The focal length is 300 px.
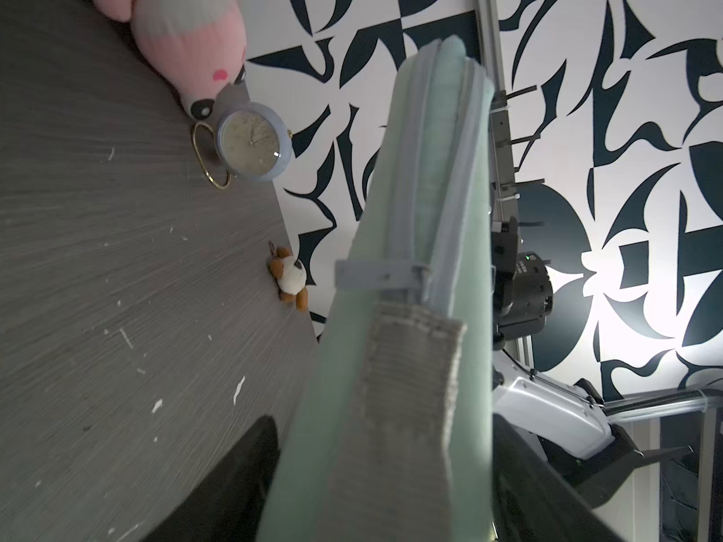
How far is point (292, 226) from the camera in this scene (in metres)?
0.67

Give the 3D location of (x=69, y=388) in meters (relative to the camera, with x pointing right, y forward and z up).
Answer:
(-0.175, 0.193, -0.066)

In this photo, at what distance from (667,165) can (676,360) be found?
416 millimetres

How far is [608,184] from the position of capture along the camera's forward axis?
0.59m

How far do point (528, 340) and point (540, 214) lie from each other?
26.1cm

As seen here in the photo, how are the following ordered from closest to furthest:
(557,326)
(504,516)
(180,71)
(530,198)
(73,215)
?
(504,516) → (73,215) → (180,71) → (530,198) → (557,326)

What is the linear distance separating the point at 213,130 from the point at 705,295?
987mm

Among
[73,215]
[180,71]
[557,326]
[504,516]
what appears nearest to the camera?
[504,516]

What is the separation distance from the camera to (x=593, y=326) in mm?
663

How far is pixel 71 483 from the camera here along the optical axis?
186 millimetres

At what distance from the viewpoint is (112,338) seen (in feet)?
0.73

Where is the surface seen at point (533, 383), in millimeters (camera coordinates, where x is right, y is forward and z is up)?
(177, 306, -107)

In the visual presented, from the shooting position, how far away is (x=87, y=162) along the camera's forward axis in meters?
0.23

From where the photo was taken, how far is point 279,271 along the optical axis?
494 mm

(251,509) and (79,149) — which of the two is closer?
(251,509)

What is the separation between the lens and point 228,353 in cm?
35.0

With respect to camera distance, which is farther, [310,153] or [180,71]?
[310,153]

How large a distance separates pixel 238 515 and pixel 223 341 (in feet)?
1.00

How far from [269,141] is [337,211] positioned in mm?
291

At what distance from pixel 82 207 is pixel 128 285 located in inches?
2.30

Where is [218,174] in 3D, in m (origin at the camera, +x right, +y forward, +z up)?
(-0.181, 0.394, 0.117)

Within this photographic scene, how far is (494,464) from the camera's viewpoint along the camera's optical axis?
0.244ft

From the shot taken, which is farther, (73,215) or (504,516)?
(73,215)
